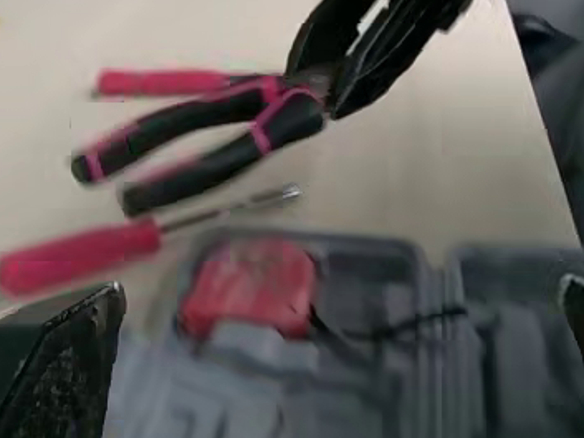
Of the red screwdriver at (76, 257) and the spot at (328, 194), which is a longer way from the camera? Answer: I'd go with the spot at (328, 194).
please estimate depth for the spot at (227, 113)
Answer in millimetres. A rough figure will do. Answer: Close to 294 mm.
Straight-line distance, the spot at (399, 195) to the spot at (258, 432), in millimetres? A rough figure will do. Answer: About 183 mm, straight-line.
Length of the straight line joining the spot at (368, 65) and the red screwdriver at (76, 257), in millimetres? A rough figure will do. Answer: Around 174 mm.
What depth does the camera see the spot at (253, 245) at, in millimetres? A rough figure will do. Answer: Somewhere near 323 mm.
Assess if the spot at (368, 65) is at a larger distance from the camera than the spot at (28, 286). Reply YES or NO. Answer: NO
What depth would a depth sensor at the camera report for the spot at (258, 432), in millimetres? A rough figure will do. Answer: It's about 250 mm away.
